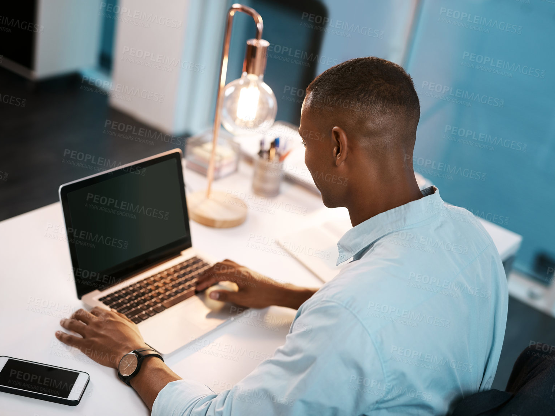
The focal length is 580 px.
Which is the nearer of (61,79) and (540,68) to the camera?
(540,68)

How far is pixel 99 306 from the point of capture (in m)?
1.47

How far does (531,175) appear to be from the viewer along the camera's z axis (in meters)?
3.17

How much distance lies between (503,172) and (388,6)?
113cm

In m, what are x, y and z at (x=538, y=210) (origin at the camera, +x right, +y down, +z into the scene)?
(1.43, 0.01, 3.22)

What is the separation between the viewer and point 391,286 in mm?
1131

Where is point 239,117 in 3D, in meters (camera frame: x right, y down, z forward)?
(-0.12, -0.30, 1.90)

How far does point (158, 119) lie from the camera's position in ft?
14.0

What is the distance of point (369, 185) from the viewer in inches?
50.4

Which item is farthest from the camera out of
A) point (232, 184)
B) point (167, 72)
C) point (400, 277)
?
point (167, 72)

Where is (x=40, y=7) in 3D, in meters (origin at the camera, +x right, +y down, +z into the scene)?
(-1.76, -1.50, 4.32)

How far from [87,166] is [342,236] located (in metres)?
2.75

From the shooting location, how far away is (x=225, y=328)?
1523 mm

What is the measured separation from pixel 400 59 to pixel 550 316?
5.38 ft

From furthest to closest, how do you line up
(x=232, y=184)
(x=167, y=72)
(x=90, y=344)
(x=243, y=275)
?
(x=167, y=72) → (x=232, y=184) → (x=243, y=275) → (x=90, y=344)

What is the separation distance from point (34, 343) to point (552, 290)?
279 centimetres

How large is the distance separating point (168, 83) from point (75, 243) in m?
2.85

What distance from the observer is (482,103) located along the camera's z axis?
3.17m

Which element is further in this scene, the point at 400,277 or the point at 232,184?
the point at 232,184

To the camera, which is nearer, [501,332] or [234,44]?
[501,332]

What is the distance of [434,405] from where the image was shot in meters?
1.18

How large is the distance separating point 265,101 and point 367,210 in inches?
27.5

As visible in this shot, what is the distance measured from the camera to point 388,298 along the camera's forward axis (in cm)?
111
